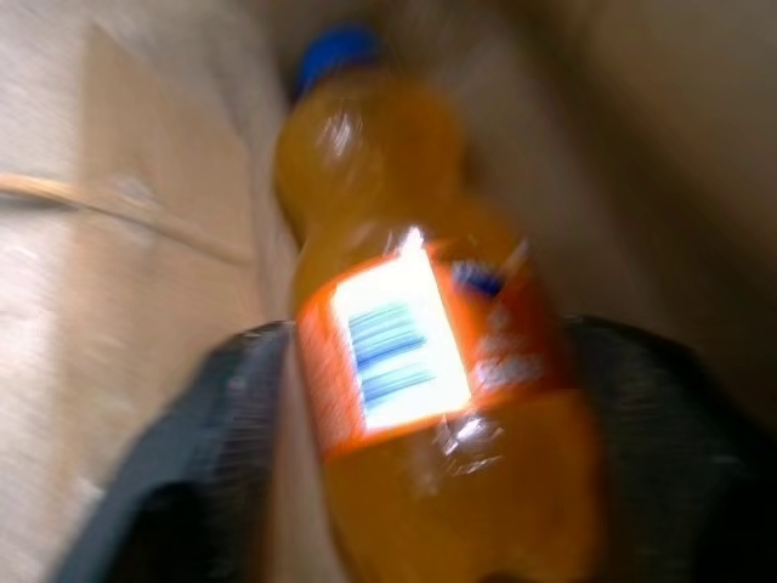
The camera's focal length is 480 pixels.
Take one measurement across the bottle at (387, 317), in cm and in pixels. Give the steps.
Physical size ≈ 5.0 cm
Edges: (298, 334), (541, 290)
Apparent size = √((541 − 298)² + (334 − 290)²) = 247 px
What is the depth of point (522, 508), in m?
0.076
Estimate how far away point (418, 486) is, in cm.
7.9
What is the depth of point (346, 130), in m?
0.114
